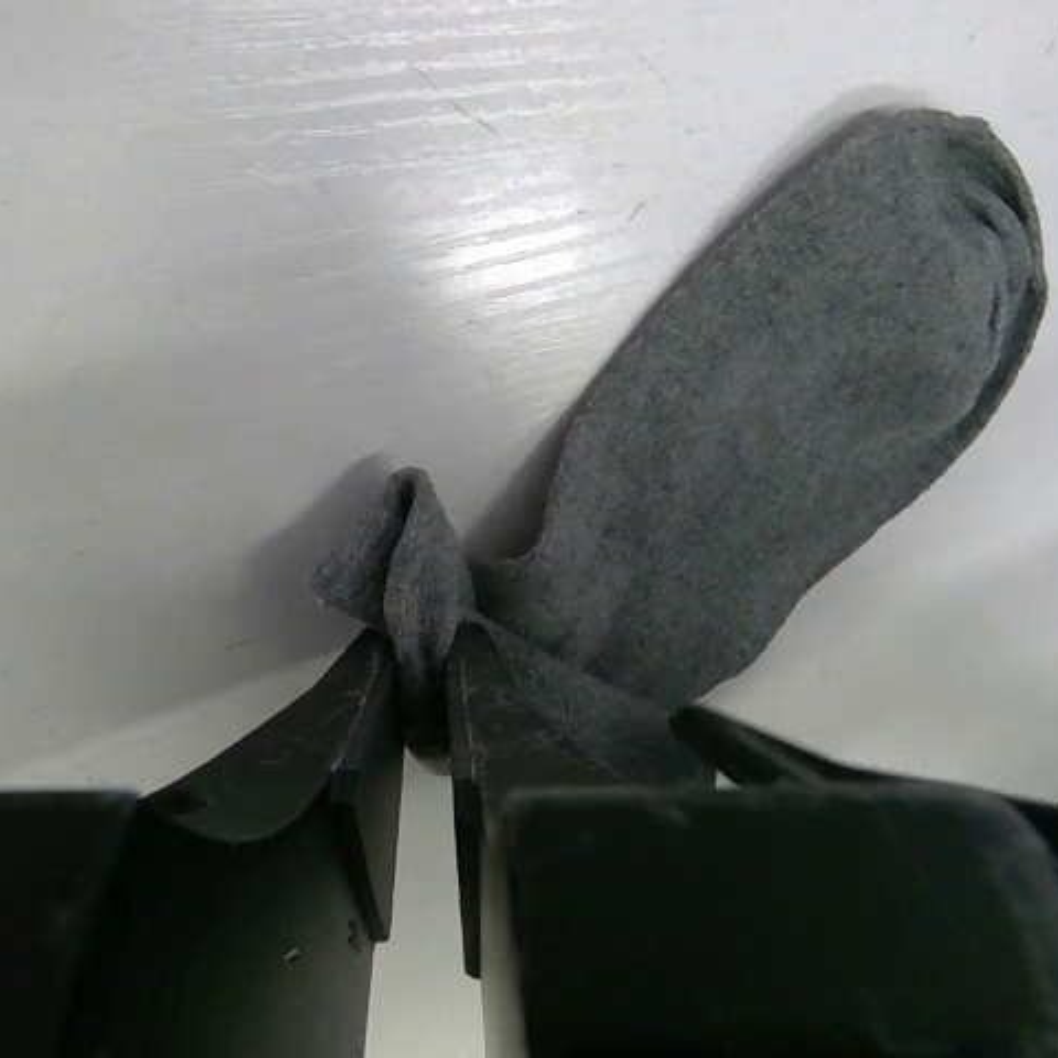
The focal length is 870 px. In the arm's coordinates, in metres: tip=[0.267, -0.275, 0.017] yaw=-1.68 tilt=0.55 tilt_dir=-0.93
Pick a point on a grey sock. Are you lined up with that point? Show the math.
Grey sock: pixel (823, 362)
Spot straight below the gripper: (426, 635)
Offset right in the picture ≈ 0.082 m
Offset up in the picture ≈ 0.037 m
Picture right, in the arm's axes = (cos(yaw), sin(yaw)) = (cos(-1.68), sin(-1.68)) = (-0.109, -0.994)
Picture up, in the arm's axes = (-sin(yaw), cos(yaw)) = (0.994, -0.109)
Move = offset right * picture right + offset up * picture up = 0.082 * (-0.109, -0.994) + 0.037 * (0.994, -0.109) = (0.028, -0.086) m
New position = tip + move = (0.267, -0.275) + (0.028, -0.086) = (0.295, -0.361) m
Length of the move = sqrt(0.028^2 + (-0.086)^2) = 0.090 m
Lined up (within 0.02 m)? 0.090 >= 0.02, so no
